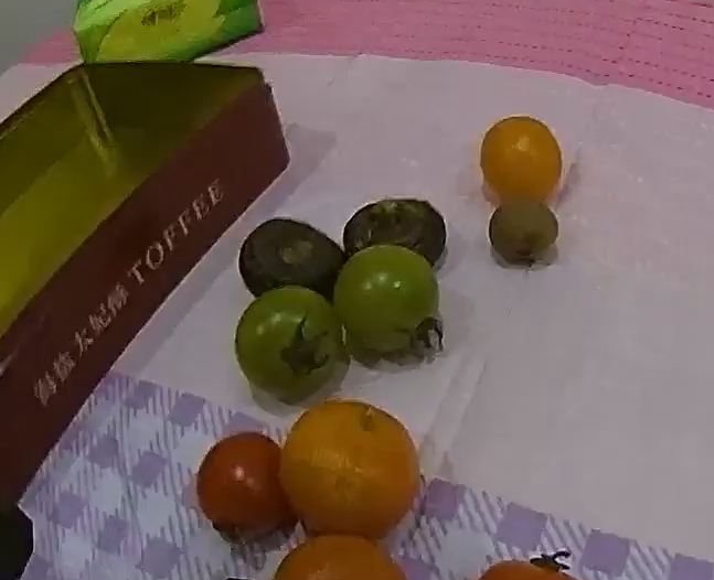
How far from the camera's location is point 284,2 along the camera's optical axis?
1.674 feet

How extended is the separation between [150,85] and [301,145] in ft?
0.331

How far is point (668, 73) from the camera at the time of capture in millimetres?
342

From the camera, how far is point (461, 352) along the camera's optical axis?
23.4cm

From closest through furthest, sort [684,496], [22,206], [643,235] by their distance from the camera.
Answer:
1. [684,496]
2. [643,235]
3. [22,206]

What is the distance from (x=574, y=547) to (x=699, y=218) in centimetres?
15.5

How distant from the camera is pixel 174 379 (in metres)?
0.255

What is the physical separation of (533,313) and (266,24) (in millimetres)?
350

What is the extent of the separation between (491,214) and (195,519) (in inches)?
6.58

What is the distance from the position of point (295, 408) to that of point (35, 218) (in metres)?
0.229

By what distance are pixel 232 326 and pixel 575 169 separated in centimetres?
16.2

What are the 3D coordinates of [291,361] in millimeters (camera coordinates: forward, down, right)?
(218, 22, -21)

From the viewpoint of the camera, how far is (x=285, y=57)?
434 millimetres

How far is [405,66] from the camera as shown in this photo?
38.9cm

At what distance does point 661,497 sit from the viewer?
0.178 m

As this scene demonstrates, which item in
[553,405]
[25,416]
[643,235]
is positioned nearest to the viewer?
[553,405]

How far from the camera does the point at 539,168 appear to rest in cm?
26.5

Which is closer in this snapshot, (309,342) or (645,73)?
(309,342)

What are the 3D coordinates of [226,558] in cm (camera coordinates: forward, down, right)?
(19.9, 8.0, -4.4)

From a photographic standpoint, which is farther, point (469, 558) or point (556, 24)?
point (556, 24)

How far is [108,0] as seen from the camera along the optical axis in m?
0.435

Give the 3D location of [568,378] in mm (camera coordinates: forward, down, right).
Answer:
(216, 29, 70)

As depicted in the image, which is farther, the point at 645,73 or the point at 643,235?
the point at 645,73
